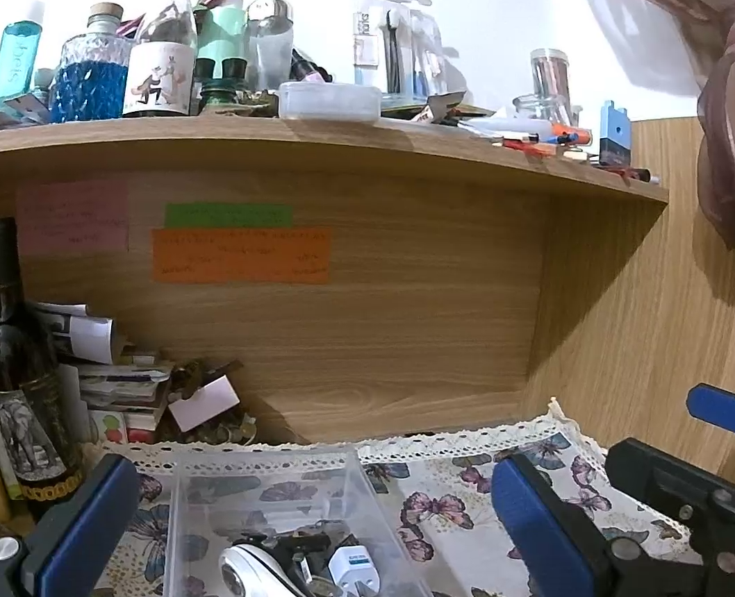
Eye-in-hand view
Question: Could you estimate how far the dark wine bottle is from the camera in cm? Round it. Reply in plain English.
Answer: From the lens, the dark wine bottle is about 24 cm away.

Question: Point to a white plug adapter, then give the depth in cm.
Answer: (352, 573), 26 cm

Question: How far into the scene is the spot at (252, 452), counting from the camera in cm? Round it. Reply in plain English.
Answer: The distance between the camera and the spot at (252, 452) comes out to 40 cm.

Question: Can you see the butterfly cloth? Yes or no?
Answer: yes

